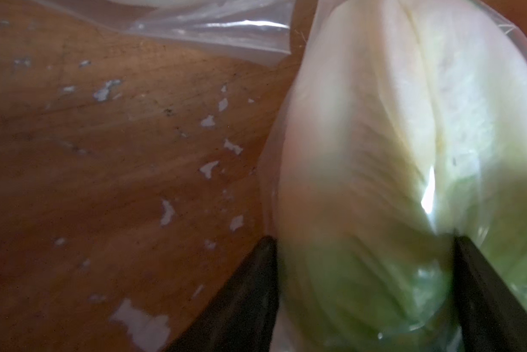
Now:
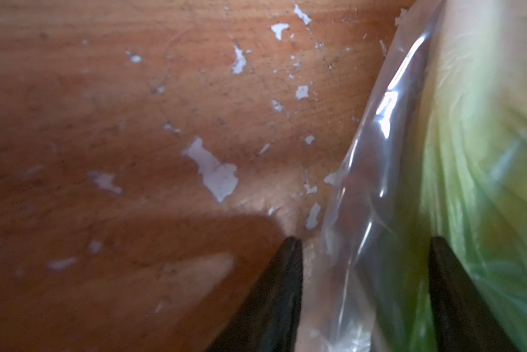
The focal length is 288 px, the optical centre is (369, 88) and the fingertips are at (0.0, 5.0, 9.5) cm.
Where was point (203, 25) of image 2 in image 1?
[127, 188]
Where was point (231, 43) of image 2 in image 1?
[157, 197]
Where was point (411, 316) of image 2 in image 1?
out of view
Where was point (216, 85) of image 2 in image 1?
[143, 243]
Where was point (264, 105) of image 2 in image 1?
[196, 247]
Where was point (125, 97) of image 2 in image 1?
[49, 281]
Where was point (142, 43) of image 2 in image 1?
[65, 225]
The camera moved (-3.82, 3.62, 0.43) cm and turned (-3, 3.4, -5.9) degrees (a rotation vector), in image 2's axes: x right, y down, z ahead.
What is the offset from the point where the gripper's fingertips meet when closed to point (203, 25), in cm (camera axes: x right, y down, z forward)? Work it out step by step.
Match in image 1: (127, 188)
Lens distortion: small, but non-square pixels can throw off triangulation
Depth by eye ≈ 8.9 cm
Right of the camera = (x - centre x) × depth / focal length = (203 - 369) × 8.9 / 288 = -5.1 cm
Down from the camera = (y - centre y) × depth / focal length = (25 - 88) × 8.9 / 288 = -1.9 cm
From the fingertips = (right, down, depth) - fingertips = (-5.1, -1.9, 8.9) - (0.0, 5.0, 9.5) = (-5.1, -6.9, -0.6) cm
Is that point where the fingertips would close? no
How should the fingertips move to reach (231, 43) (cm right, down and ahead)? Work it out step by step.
Match in image 1: (157, 197)
Lens distortion: small, but non-square pixels can throw off triangulation
Depth by eye ≈ 9.3 cm
Right of the camera = (x - centre x) × depth / focal length = (231 - 369) × 9.3 / 288 = -4.5 cm
Down from the camera = (y - centre y) × depth / focal length = (43 - 88) × 9.3 / 288 = -1.5 cm
From the fingertips = (right, down, depth) - fingertips = (-4.5, -1.5, 9.3) - (0.0, 5.0, 9.5) = (-4.5, -6.5, -0.2) cm
Is that point where the fingertips would close? no
